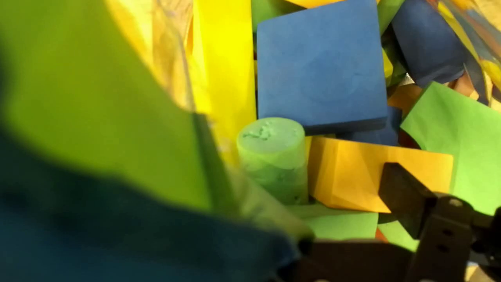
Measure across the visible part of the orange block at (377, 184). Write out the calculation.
Actual span ≈ 3.8 cm
Edges: (374, 212), (383, 145)
Span in the image = √((383 - 374)² + (212 - 145)²) = 68 px
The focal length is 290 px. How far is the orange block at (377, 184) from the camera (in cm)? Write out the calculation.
Distance from the camera = focal length × actual span / span in the image = 290 × 3.8 / 68 = 16.2 cm
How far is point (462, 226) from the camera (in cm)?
9.3
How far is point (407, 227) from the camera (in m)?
0.13
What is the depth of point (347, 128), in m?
0.18
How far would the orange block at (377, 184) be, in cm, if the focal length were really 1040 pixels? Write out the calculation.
Distance from the camera = focal length × actual span / span in the image = 1040 × 3.8 / 68 = 58.1 cm
